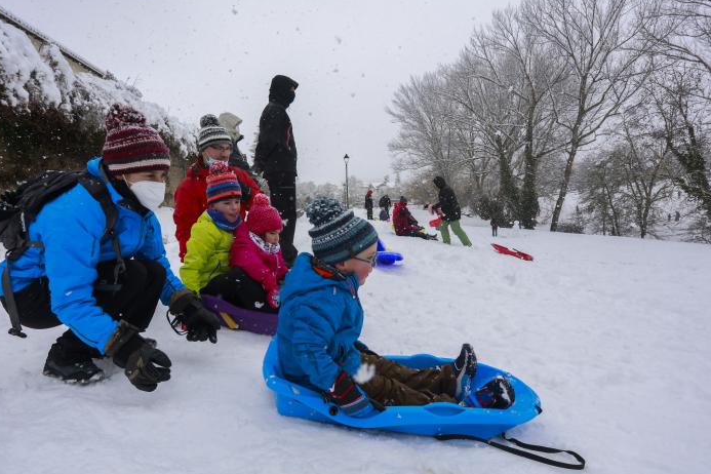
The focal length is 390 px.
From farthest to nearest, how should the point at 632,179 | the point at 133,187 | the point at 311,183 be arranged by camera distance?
the point at 311,183, the point at 632,179, the point at 133,187

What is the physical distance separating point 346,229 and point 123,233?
1.11m

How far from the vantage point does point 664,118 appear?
1529cm

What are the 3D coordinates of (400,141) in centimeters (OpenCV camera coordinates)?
(313, -677, 2816)

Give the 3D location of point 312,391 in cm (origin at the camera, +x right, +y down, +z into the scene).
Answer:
(-20, 70, 177)

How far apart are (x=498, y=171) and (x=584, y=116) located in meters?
5.35

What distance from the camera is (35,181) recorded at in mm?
1773

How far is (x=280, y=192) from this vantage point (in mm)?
4347

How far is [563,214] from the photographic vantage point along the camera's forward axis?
31.9 m

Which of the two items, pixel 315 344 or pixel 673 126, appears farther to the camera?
pixel 673 126

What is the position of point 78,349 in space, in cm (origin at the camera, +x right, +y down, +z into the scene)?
(-136, 55, 184)

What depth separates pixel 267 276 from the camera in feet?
9.37

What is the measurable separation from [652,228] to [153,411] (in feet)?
78.1

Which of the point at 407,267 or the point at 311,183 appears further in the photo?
the point at 311,183

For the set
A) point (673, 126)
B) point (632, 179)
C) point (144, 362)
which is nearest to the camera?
point (144, 362)

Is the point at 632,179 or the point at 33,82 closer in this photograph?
the point at 33,82

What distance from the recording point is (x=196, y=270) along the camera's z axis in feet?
9.12

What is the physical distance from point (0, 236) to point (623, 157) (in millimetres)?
23061

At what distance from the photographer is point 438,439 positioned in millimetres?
1699

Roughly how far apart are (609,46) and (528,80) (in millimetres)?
3045

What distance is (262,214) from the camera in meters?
2.97

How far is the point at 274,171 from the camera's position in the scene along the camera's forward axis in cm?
429

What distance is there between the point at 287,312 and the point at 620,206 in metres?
23.2
